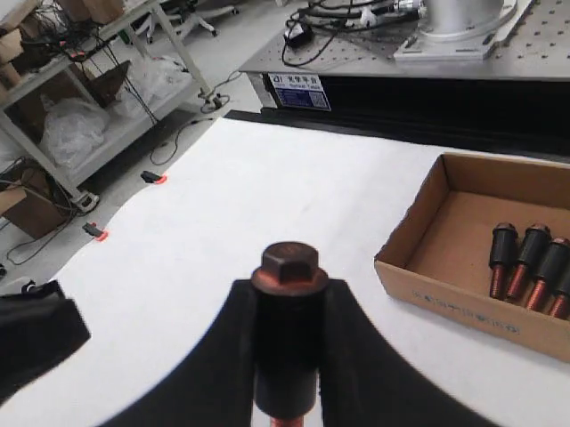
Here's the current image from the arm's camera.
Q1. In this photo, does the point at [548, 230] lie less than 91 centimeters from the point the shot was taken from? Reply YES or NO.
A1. YES.

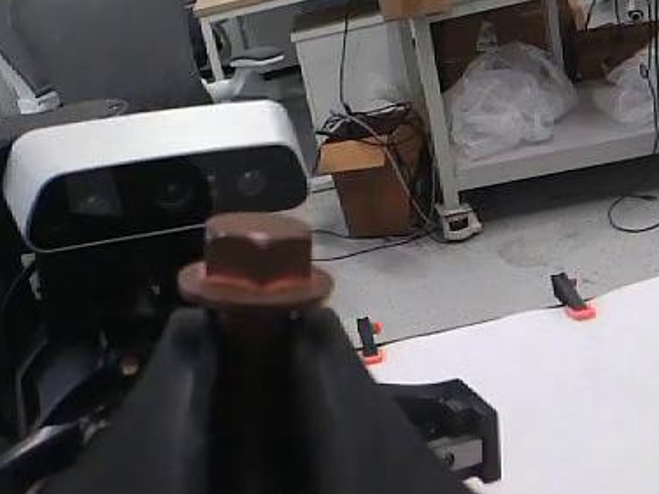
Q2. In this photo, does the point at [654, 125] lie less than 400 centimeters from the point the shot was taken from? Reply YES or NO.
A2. YES.

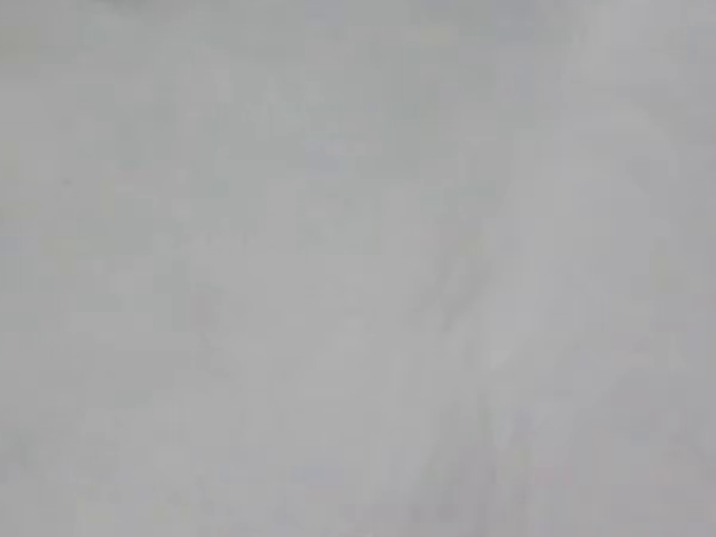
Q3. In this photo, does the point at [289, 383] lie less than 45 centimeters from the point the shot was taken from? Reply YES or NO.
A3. YES.

